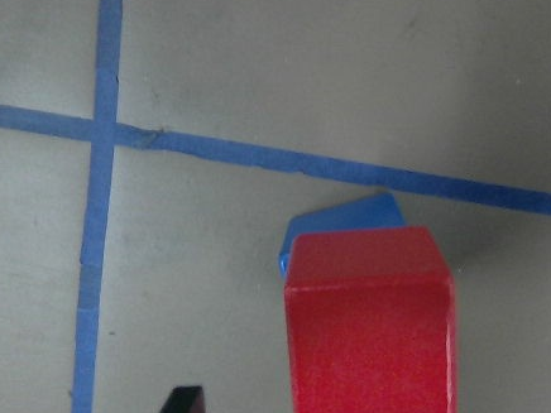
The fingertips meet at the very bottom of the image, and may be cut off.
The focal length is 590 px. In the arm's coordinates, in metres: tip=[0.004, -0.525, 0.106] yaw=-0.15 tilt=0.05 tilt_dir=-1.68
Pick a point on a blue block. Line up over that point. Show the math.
Blue block: at (377, 211)
Spot straight below the gripper: (377, 382)
Offset right in the image ≈ 0.006 m
Offset up in the image ≈ 0.033 m
Image right, in the arm's axes = (cos(yaw), sin(yaw)) = (cos(-0.15), sin(-0.15)) = (0.989, -0.149)
Image up, in the arm's axes = (-sin(yaw), cos(yaw)) = (0.149, 0.989)
Move = offset right × image right + offset up × image up = 0.006 × (0.989, -0.149) + 0.033 × (0.149, 0.989) = (0.011, 0.032) m
Goal = tip + move = (0.004, -0.525) + (0.011, 0.032) = (0.015, -0.493) m
Distance to move = √(0.011² + 0.032²) = 0.034 m
Already lined up (within 0.02 m)? 0.034 ≥ 0.02, so no
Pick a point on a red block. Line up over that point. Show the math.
Red block: at (368, 296)
Spot straight below the gripper: (377, 382)
Offset right in the image ≈ -0.002 m
Offset up in the image ≈ 0.026 m
Image right, in the arm's axes = (cos(yaw), sin(yaw)) = (cos(-0.15), sin(-0.15)) = (0.989, -0.149)
Image up, in the arm's axes = (-sin(yaw), cos(yaw)) = (0.149, 0.989)
Move = offset right × image right + offset up × image up = -0.002 × (0.989, -0.149) + 0.026 × (0.149, 0.989) = (0.002, 0.026) m
Goal = tip + move = (0.004, -0.525) + (0.002, 0.026) = (0.006, -0.499) m
Distance to move = √(0.002² + 0.026²) = 0.026 m
Already lined up (within 0.02 m)? 0.026 ≥ 0.02, so no
